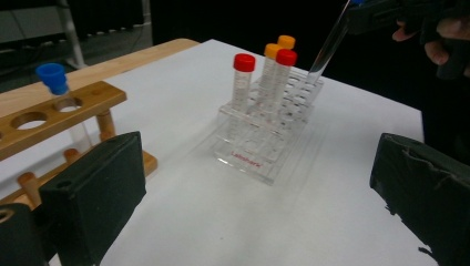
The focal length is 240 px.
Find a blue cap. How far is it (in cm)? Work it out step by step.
Position in the image: (49, 71)
Edges: (45, 84), (63, 71)
Size in pixels = √((63 - 45)² + (84 - 71)²) = 22 px
Real size ≈ 1.5 cm
Depth = focal length · real size / size in pixels = 240 · 1.5 / 22 = 16.4 cm
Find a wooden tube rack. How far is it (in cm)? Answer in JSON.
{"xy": [99, 96], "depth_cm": 21.8}
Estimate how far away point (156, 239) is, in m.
0.21
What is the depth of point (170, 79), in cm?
43.8
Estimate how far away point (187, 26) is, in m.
1.47
